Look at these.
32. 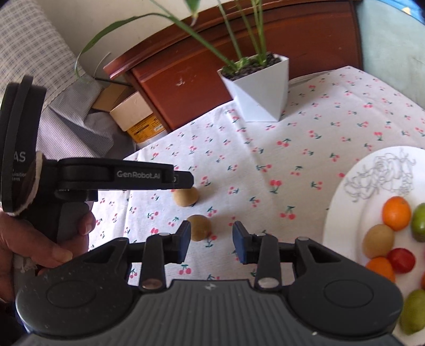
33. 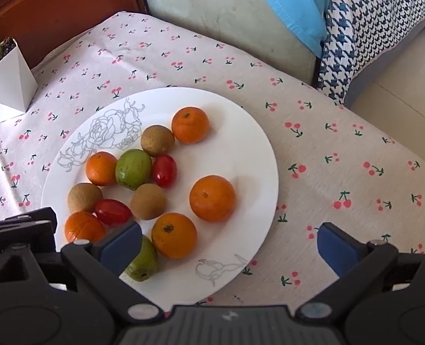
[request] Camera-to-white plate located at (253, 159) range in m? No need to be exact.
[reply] 0.23
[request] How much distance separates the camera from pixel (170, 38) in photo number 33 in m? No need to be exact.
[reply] 0.35
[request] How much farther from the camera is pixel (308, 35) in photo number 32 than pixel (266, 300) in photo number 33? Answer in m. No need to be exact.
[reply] 0.06
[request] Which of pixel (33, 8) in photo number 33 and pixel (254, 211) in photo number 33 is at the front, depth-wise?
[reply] pixel (254, 211) in photo number 33
